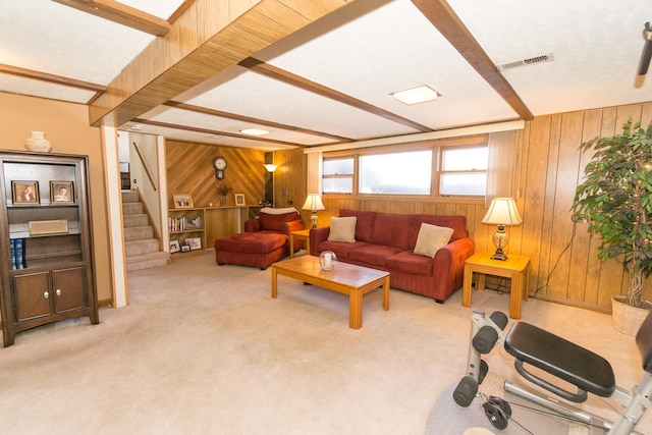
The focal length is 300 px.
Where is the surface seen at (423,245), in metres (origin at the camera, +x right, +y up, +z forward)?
(1.25, -0.35, 3.83)

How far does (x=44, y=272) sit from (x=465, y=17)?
3.71 meters

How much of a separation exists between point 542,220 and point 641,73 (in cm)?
218

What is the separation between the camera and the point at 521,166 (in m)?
3.63

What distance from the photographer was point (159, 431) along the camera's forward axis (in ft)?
5.32

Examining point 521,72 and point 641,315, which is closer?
point 521,72

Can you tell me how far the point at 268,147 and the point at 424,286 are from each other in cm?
433

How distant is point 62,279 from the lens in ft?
8.97

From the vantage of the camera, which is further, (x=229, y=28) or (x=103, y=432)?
(x=103, y=432)

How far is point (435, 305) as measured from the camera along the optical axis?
3.40 meters

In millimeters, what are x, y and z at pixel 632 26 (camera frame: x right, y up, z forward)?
(1626, 1012, 1587)

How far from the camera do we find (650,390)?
1313 mm

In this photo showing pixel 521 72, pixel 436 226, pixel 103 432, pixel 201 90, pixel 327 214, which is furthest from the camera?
pixel 327 214

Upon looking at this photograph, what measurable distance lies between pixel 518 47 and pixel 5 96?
4.12 meters

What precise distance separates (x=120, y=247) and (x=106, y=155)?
101cm

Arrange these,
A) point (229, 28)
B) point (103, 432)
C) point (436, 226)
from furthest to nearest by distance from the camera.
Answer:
point (436, 226) > point (103, 432) > point (229, 28)

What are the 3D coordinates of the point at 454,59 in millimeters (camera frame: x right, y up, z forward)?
(865, 1060, 2006)

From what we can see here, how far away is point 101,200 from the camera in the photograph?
3.26 m

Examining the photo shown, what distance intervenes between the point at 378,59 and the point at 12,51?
238cm

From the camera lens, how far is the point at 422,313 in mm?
3176

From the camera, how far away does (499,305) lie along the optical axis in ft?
11.1

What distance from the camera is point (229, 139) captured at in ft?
17.3

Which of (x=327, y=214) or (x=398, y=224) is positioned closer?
(x=398, y=224)
